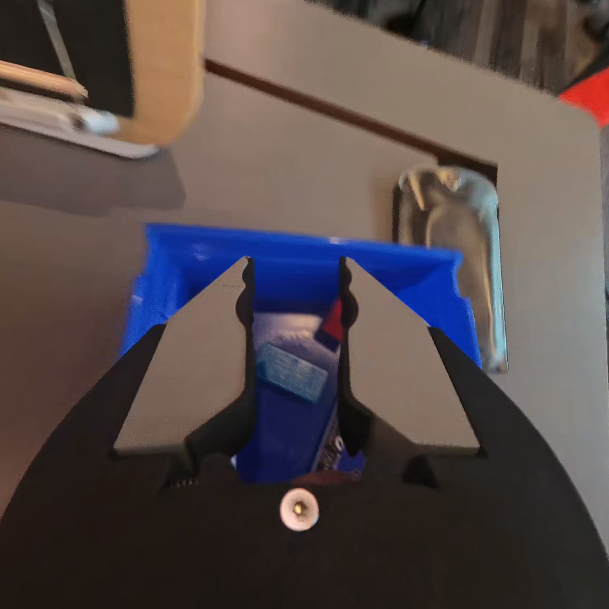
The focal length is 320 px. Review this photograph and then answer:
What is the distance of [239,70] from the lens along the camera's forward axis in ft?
1.20

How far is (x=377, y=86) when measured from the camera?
39.5 centimetres

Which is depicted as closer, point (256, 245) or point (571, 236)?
point (256, 245)

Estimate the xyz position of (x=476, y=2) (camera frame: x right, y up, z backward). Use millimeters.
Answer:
(956, 1682, -1720)

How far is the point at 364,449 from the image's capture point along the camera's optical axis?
7.6 centimetres

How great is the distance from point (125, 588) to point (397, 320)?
0.08 meters

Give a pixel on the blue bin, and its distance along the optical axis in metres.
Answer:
[432, 272], 0.245 metres

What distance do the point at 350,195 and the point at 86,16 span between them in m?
0.25

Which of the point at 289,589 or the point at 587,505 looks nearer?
the point at 289,589

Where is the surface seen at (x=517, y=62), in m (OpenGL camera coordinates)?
(1.117, 1.274, -1.644)

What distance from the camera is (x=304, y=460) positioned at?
0.881ft

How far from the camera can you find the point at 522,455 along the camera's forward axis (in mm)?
64

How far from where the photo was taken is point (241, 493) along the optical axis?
53mm

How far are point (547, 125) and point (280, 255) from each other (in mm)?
450

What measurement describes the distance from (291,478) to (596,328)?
0.36 metres

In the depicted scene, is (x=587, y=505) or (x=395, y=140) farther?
(x=395, y=140)

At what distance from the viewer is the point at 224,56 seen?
36.7 centimetres

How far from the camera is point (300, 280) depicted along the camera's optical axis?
26.0cm
